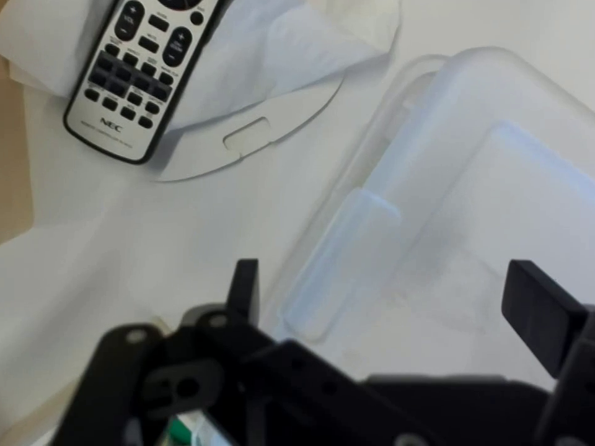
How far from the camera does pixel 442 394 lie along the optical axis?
0.301 ft

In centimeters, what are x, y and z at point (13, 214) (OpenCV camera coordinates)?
(-15.8, -0.5, 25.3)

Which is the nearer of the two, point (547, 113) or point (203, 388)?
point (203, 388)

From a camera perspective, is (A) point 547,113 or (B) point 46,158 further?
(B) point 46,158

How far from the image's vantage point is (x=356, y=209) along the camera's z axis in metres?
0.173

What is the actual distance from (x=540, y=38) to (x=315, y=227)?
183 millimetres

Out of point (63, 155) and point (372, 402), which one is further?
point (63, 155)

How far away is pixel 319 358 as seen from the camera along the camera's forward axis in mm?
93

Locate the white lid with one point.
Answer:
(564, 210)

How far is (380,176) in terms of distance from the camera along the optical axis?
0.172 m

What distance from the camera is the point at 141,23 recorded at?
0.789ft

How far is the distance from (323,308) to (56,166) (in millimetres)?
191

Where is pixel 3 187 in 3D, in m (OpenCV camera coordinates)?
(-0.156, -0.019, 0.241)

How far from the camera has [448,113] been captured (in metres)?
0.168

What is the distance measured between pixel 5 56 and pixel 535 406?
26.4 centimetres

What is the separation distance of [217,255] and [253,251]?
0.023m

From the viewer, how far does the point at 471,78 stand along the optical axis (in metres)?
0.166

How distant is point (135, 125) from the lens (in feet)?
0.819
